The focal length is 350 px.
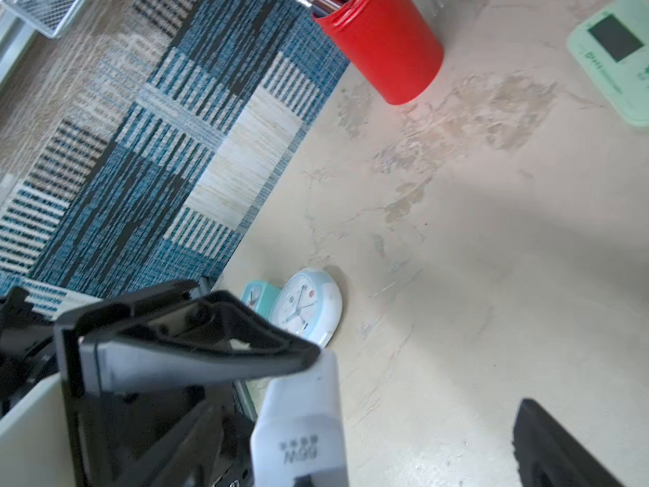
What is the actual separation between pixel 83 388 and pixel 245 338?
0.066m

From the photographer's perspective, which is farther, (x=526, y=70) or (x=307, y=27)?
(x=307, y=27)

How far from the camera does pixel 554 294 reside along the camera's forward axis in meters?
0.259

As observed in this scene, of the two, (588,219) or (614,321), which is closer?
(614,321)

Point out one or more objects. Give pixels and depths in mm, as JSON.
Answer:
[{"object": "pale-blue clock", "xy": [306, 306], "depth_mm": 431}]

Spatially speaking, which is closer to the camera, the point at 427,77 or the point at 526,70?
the point at 526,70

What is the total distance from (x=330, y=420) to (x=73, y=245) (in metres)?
0.685

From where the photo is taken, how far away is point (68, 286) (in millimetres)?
679

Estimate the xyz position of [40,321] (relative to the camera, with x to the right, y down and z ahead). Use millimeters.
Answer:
(-156, 40, 219)

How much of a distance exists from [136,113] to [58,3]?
0.157m

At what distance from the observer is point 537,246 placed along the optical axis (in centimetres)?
28.1

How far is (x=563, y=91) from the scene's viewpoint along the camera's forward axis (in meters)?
0.310

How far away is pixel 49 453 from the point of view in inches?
5.97

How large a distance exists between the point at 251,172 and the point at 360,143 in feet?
0.915

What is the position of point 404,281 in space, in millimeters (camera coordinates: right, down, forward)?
(88, 37, 375)

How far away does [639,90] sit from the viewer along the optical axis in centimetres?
24.1

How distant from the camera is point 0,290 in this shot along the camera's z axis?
0.641 metres

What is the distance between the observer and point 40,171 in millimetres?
596
